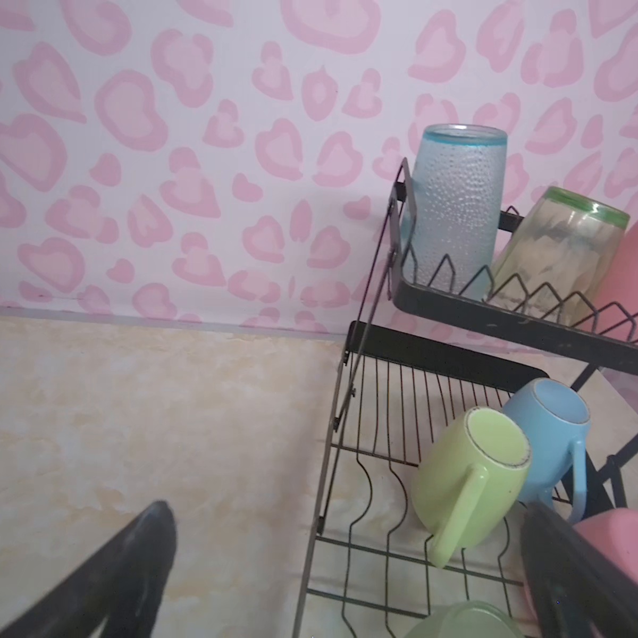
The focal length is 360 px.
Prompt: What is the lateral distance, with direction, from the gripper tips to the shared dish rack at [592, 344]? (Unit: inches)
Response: 5.8 in right.

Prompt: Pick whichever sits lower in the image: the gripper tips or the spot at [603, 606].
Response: The spot at [603, 606].

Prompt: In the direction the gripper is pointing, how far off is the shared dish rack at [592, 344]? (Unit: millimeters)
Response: 121 mm.

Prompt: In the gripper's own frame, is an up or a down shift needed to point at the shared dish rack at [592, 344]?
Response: Down.

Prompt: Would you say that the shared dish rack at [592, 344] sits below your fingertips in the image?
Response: No.

